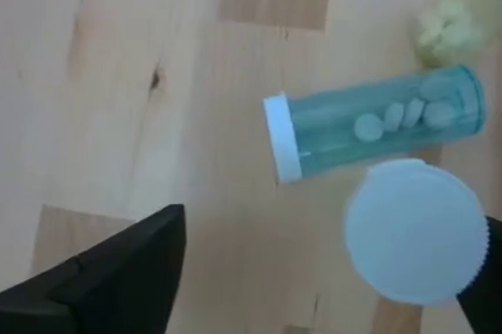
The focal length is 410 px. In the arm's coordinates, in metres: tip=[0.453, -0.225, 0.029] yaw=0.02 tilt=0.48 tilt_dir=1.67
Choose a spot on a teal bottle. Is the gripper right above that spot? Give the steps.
Teal bottle: at (379, 135)
Spot straight below the gripper: (307, 218)
Error right in the image ≈ 0.023 m
Error up in the image ≈ 0.026 m
Image right, in the arm's axes = (cos(yaw), sin(yaw)) = (cos(0.02), sin(0.02)) = (1.000, 0.020)
Image up, in the arm's axes = (-sin(yaw), cos(yaw)) = (-0.020, 1.000)
Move = error right × image right + error up × image up = 0.023 × (1.000, 0.020) + 0.026 × (-0.020, 1.000) = (0.022, 0.026) m
Goal = tip + move = (0.453, -0.225) + (0.022, 0.026) = (0.475, -0.199) m
Length of the move = √(0.022² + 0.026²) = 0.034 m
Lined up (within 0.02 m)? 0.034 ≥ 0.02, so no
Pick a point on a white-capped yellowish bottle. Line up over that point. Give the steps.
White-capped yellowish bottle: at (417, 233)
Spot straight below the gripper: (307, 218)
Error right in the image ≈ 0.016 m
Error up in the image ≈ 0.000 m
Image right, in the arm's axes = (cos(yaw), sin(yaw)) = (cos(0.02), sin(0.02)) = (1.000, 0.020)
Image up, in the arm's axes = (-sin(yaw), cos(yaw)) = (-0.020, 1.000)
Move = error right × image right + error up × image up = 0.016 × (1.000, 0.020) + 0.000 × (-0.020, 1.000) = (0.016, 0.000) m
Goal = tip + move = (0.453, -0.225) + (0.016, 0.000) = (0.469, -0.225) m
Length of the move = √(0.016² + 0.000²) = 0.016 m
Lined up before moving (within 0.02 m)? 0.016 < 0.02, so yes
